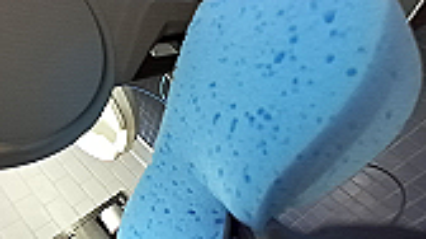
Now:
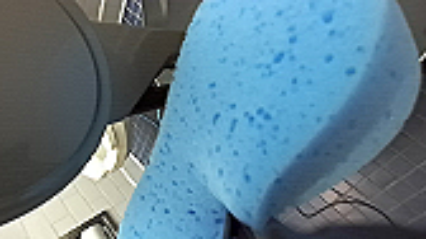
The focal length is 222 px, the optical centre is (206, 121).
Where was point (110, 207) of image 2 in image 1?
[125, 189]
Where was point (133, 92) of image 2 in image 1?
[134, 58]
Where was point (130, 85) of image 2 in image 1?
[131, 51]
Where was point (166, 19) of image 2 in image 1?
out of view
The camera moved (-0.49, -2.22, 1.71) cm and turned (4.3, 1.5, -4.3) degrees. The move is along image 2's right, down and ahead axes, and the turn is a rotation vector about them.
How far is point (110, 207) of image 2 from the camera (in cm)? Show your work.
Same point in image 1: (125, 189)
Lens distortion: small
With the camera's turn undone = (125, 189) rotated by (-4.3, -1.5, 4.3) degrees = (110, 202)
Parallax in y = 202 - 207 = -5 px, too small to triangulate
Depth by eye: about 103.7 cm
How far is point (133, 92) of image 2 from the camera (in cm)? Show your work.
Same point in image 1: (134, 58)
Lens distortion: small
With the camera's turn undone = (134, 58) rotated by (-4.3, -1.5, 4.3) degrees = (133, 70)
Parallax in y = 70 - 92 = -22 px
Pixels from centre = 70 - 121 = -51 px
Depth = (focal length * move down - pixels from centre * move ahead) / parallax = (222 * (-2.22) - (-51) * 1.71) / (-22) = (-492.84 - (-87.21)) / (-22) = -405.63 / (-22) = 18.4 cm
